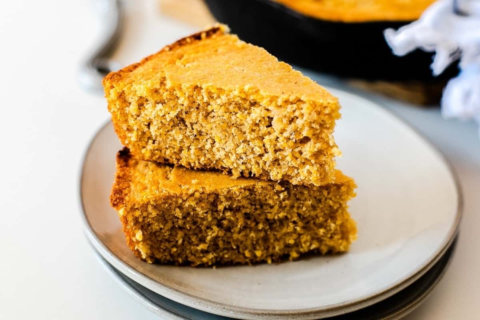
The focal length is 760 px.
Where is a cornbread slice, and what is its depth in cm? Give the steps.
Location: (225, 216)
Opposite edges: (112, 206), (354, 225)
Span in pixels = √((354 − 112)² + (225 − 206)²) = 243 px
True span ≈ 10.5 cm
Depth = focal length × true span ÷ span in pixels = 760 × 10.5 ÷ 243 = 32.8 cm
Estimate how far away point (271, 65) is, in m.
0.34
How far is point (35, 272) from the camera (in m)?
0.34
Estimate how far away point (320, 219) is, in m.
0.34
